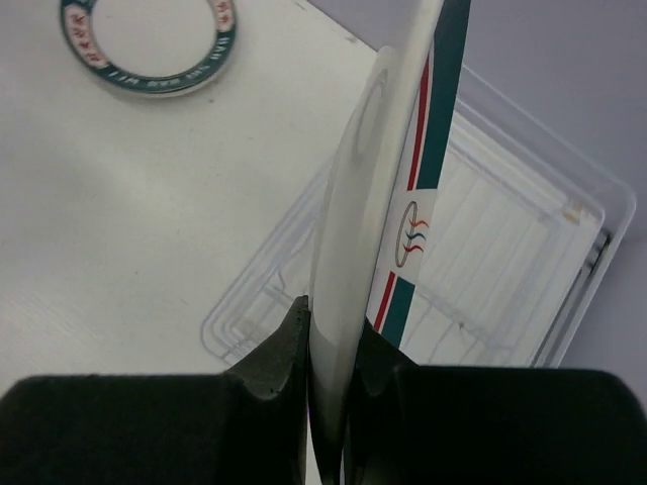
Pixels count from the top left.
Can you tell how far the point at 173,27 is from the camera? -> Roughly 50.8 centimeters.
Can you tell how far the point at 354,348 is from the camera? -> Roughly 9.5 centimeters.
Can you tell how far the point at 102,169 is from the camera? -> Roughly 46.2 centimeters.
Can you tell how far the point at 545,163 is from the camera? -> Roughly 53.6 centimeters.
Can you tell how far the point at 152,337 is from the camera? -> Roughly 43.6 centimeters.
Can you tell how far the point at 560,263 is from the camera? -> Roughly 53.4 centimeters.
